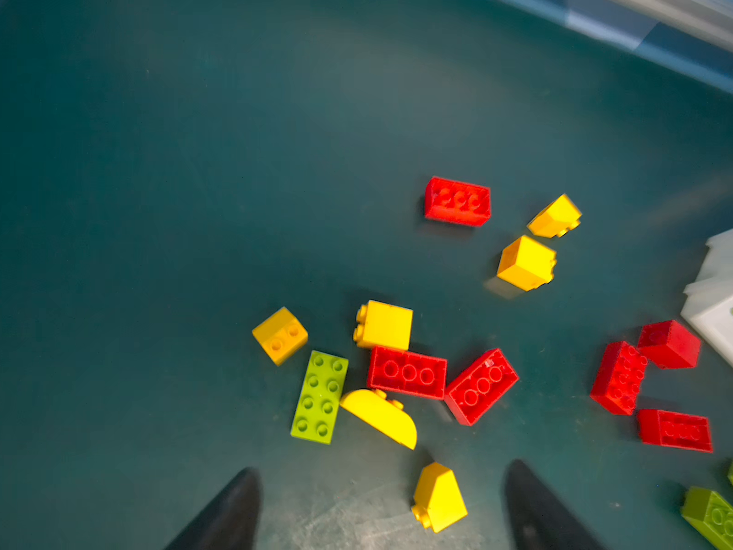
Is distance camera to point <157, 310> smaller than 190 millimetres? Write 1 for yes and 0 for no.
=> 0
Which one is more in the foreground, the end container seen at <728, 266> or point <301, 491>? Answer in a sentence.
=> Point <301, 491> is in front.
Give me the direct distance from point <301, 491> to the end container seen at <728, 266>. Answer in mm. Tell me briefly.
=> Somewhere around 503 millimetres.
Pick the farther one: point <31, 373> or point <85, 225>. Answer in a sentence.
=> Point <85, 225> is deeper.
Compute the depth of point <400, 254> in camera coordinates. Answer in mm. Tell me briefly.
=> 303 millimetres, roughly.
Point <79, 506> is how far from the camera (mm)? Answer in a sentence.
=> I'd say 202 millimetres.
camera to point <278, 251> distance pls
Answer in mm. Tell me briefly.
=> About 281 millimetres.
